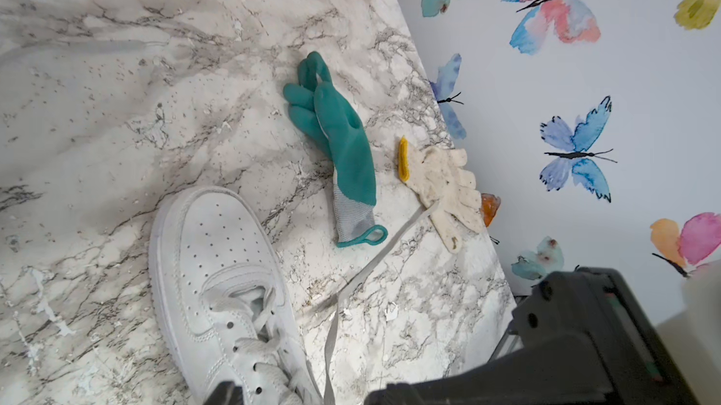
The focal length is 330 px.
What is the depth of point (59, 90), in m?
0.235
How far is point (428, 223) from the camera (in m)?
0.470
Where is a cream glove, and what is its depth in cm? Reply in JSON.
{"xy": [448, 187], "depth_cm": 50.4}
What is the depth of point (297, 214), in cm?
33.5
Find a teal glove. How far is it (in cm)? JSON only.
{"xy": [339, 141], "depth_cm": 34.4}
